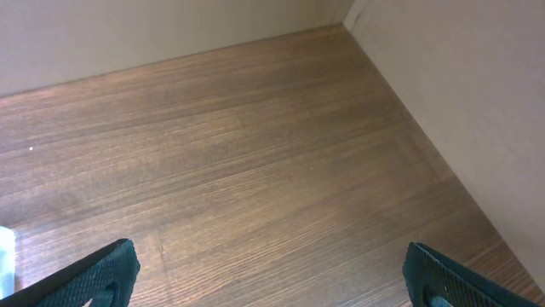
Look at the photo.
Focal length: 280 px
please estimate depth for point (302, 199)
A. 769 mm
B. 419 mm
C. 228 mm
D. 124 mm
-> B
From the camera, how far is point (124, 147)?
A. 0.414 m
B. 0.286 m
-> A
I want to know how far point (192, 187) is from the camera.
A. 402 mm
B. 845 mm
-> A
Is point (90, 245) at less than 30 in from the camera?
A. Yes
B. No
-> A
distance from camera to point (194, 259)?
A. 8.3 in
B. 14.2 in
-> B
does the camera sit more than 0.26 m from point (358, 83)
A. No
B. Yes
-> B
